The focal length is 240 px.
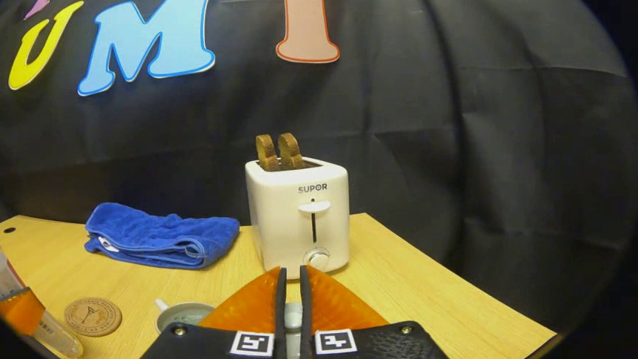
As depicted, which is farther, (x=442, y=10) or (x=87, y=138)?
(x=442, y=10)

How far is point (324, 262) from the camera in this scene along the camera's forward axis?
11.26 inches

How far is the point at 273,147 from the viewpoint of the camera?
1.105 ft

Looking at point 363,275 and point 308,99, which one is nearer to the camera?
point 363,275

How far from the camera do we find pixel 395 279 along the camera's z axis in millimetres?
282

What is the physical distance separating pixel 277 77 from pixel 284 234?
0.369 m

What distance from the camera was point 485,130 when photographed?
0.392 metres

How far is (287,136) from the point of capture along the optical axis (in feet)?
1.157

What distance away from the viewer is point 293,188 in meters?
0.263

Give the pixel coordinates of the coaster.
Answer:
(93, 316)

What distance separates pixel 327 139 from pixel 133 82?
44.5 centimetres

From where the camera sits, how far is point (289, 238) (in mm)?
276

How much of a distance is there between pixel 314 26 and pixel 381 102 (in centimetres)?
27.0

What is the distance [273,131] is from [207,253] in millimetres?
300

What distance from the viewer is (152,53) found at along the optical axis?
1.068 feet

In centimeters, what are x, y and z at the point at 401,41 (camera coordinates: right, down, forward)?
(22.8, -39.4, 48.8)

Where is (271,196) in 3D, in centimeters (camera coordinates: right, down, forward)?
(-5.3, 2.3, 26.3)

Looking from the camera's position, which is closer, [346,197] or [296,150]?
[346,197]
